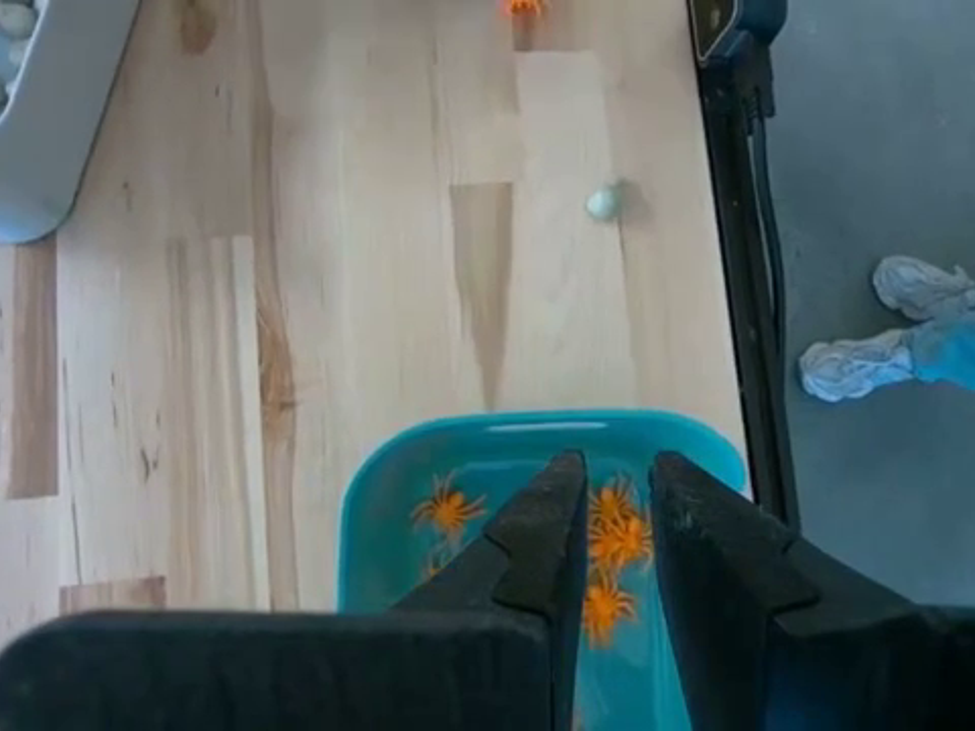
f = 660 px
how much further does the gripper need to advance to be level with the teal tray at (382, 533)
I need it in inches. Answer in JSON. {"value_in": 5.0}
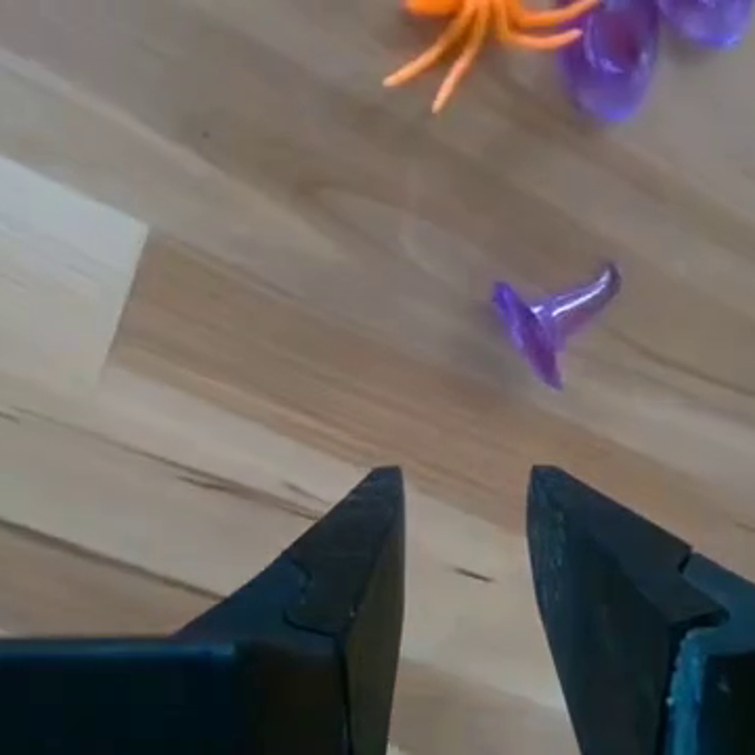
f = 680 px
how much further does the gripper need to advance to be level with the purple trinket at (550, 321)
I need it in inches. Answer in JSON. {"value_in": 1.1}
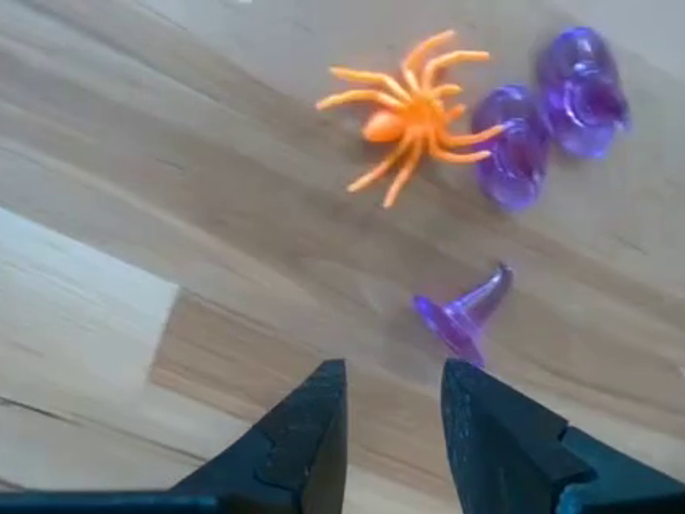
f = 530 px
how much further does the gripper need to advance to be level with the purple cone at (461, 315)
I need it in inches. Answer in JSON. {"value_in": 0.8}
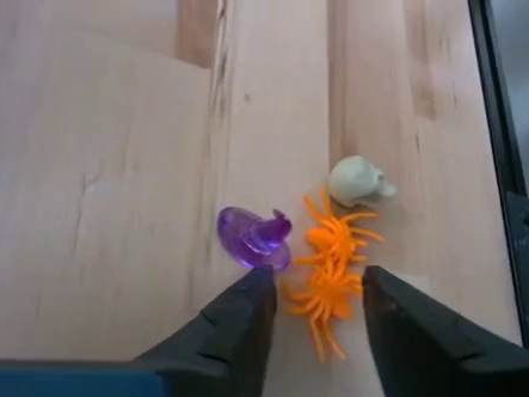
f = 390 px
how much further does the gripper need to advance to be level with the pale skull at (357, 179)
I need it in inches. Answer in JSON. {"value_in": 0.9}
